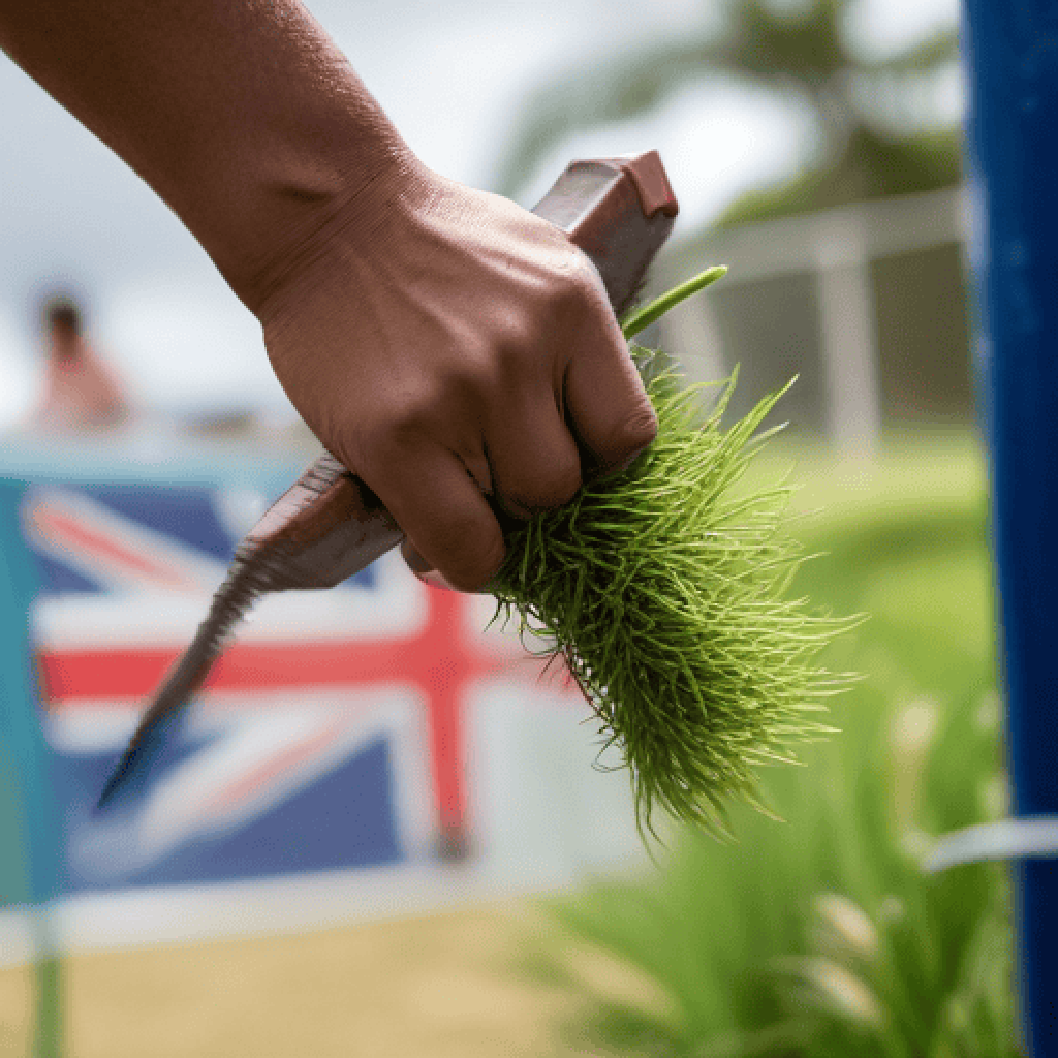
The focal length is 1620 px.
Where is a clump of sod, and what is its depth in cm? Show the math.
Pixel: (678, 604)
Edges: (641, 310), (711, 831)
Size in pixels = √((711 − 641)² + (831 − 310)²) = 526 px
Physical size ≈ 16.0 cm
Depth = focal length × physical size ÷ size in pixels = 1620 × 16.0 ÷ 526 = 49.3 cm
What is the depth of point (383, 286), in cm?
42.6
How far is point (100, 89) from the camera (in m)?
0.43
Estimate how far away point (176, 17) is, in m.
0.42
